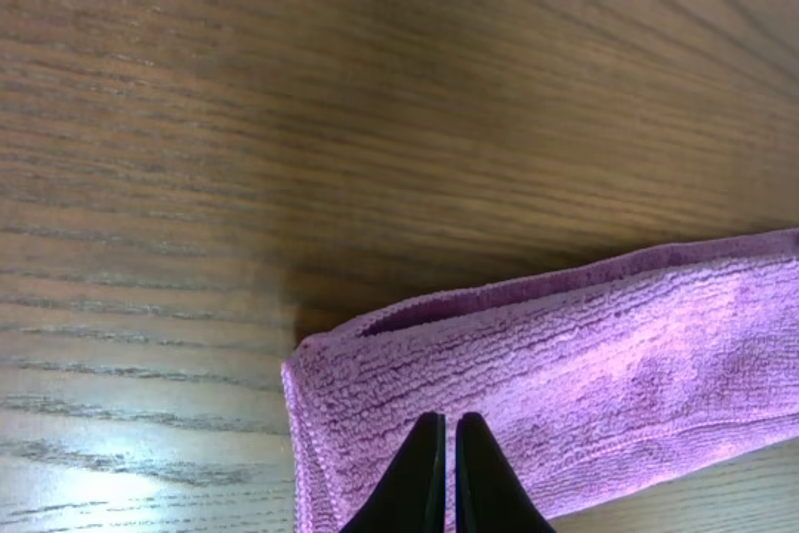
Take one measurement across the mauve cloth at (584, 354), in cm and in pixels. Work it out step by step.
Actual span ≈ 10.9 cm
Opposite edges: (567, 270), (614, 496)
Span in the image = √((614 - 567)² + (496 - 270)²) = 231 px
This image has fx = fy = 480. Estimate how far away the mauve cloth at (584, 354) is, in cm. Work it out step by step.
Depth = focal length · actual span / span in the image = 480 · 10.9 / 231 = 22.6 cm
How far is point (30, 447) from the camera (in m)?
0.150
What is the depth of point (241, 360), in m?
0.171
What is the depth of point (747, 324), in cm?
23.4
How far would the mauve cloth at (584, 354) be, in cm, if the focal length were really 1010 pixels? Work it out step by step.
Depth = focal length · actual span / span in the image = 1010 · 10.9 / 231 = 47.7 cm
